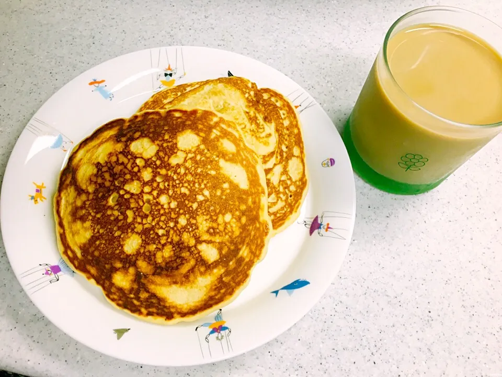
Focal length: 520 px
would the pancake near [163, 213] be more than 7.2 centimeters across Yes
